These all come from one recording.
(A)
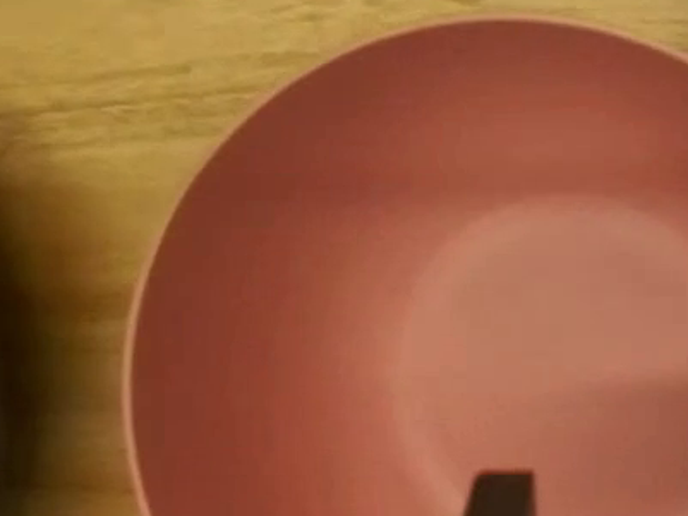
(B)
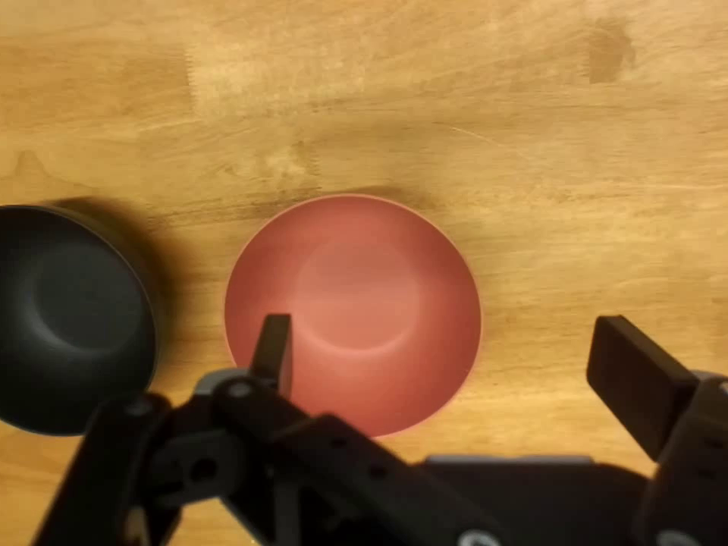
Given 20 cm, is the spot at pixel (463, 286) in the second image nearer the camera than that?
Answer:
No.
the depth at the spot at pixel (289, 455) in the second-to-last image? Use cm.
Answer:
Its depth is about 31.1 cm.
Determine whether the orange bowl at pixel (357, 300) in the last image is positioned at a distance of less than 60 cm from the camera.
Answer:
Yes.
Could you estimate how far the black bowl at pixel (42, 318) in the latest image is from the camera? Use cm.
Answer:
Roughly 44.0 cm from the viewpoint.
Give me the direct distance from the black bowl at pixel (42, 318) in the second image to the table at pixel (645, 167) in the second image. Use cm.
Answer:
Close to 46.8 cm.
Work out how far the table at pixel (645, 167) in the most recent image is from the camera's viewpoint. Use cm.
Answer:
The depth is 38.7 cm.
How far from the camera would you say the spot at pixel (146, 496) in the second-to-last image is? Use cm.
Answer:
It's about 28.3 cm away.
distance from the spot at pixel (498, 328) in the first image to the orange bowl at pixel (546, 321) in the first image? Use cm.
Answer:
I'd say 1.3 cm.
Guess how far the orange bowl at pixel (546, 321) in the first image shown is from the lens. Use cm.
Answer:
It's about 31.2 cm away.
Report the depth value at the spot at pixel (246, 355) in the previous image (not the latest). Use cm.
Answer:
Depth: 30.2 cm.
